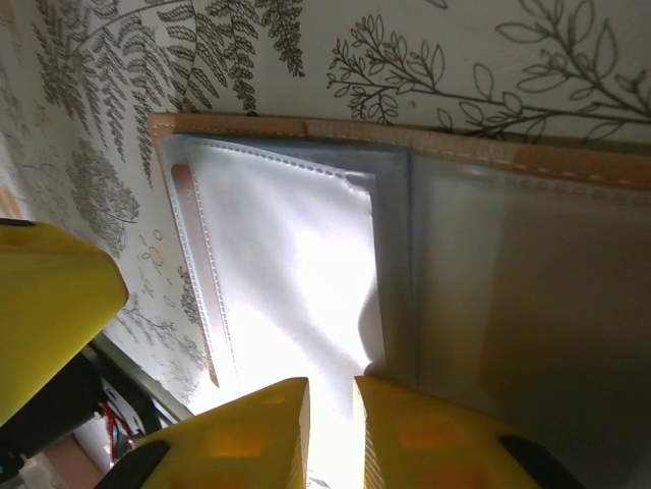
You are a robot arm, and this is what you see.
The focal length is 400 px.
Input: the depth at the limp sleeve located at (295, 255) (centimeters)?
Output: 9.6 cm
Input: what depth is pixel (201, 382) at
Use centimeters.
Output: 18.9 cm
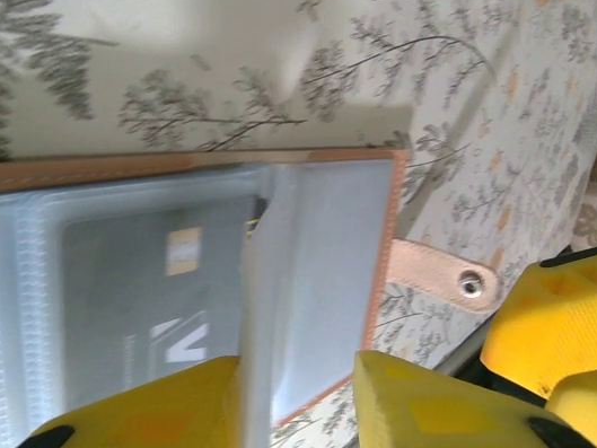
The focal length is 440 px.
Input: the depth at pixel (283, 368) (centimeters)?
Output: 15.4 cm
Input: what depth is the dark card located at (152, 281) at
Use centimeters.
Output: 9.9 cm
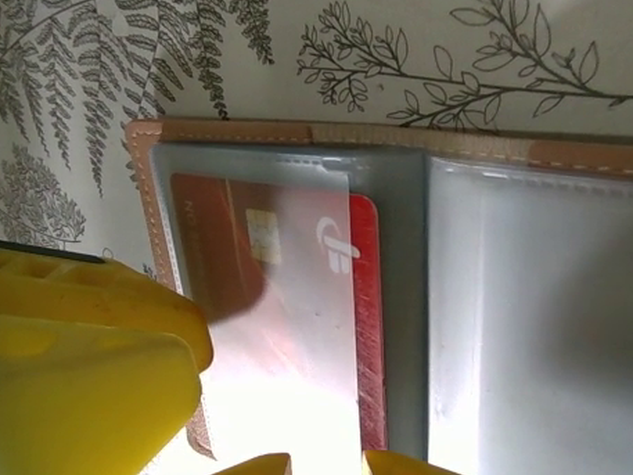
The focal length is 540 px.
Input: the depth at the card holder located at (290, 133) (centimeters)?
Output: 11.2 cm
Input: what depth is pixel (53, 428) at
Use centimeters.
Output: 8.2 cm
